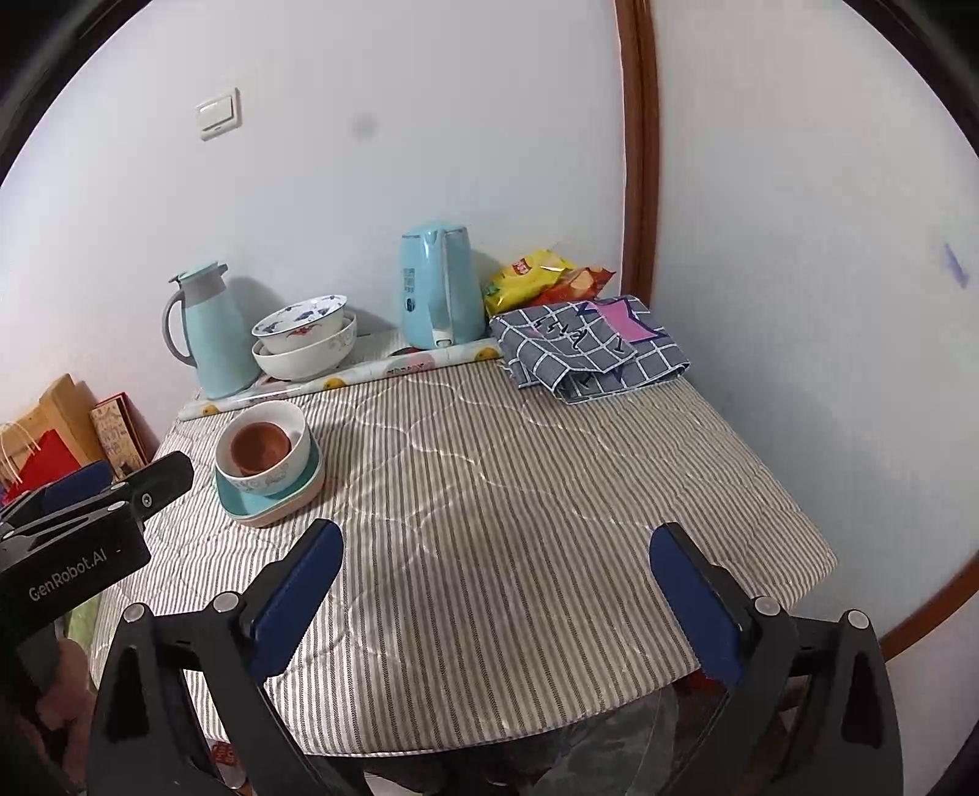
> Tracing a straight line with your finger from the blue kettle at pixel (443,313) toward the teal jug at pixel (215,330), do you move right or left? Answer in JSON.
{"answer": "left"}
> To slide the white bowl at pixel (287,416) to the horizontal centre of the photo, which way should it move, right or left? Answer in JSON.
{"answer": "right"}
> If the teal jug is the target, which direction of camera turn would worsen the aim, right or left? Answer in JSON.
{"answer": "right"}
